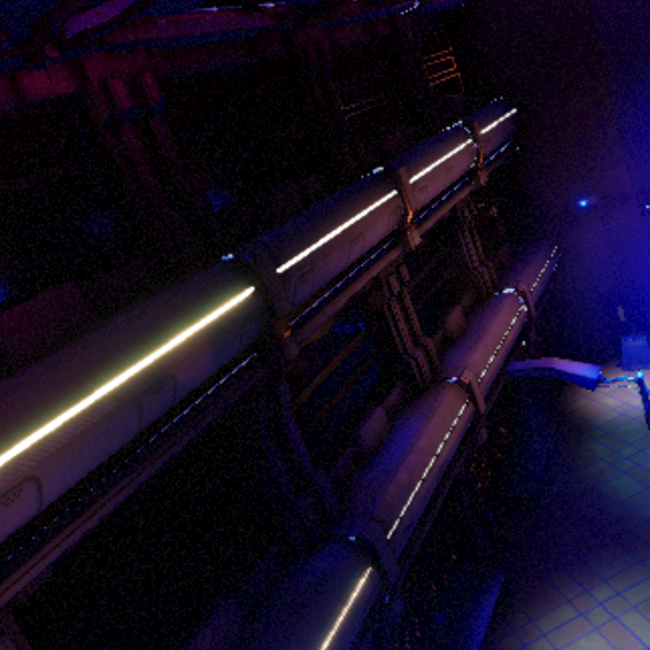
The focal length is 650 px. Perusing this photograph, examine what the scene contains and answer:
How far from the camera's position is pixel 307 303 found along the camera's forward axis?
10378mm

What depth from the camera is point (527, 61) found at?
19597 mm

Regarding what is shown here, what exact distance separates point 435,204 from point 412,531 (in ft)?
24.1

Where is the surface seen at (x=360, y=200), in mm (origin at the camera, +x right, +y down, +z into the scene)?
(625, -2213, 11452)

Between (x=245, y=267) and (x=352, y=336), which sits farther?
(x=352, y=336)

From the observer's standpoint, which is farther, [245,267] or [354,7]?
[354,7]

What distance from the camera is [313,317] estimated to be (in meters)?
10.2

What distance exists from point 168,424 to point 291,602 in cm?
337

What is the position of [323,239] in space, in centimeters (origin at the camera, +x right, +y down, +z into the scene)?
(-2, -138, 1030)

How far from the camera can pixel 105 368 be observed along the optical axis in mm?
6657

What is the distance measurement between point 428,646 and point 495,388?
612 cm

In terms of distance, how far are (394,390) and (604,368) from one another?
11376 millimetres

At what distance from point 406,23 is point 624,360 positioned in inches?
492

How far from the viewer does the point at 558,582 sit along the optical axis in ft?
45.8

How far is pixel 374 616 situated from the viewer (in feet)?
34.2

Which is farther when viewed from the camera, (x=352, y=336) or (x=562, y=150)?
(x=562, y=150)

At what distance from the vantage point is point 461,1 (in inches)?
729

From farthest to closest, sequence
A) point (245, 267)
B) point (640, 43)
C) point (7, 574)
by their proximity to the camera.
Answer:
1. point (640, 43)
2. point (245, 267)
3. point (7, 574)

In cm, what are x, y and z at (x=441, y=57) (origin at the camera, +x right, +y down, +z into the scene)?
(340, -786, 1886)

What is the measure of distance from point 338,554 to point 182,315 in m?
4.56

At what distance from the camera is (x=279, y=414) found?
32.9ft

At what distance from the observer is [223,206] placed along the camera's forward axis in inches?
406

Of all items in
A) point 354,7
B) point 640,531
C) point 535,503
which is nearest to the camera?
point 354,7
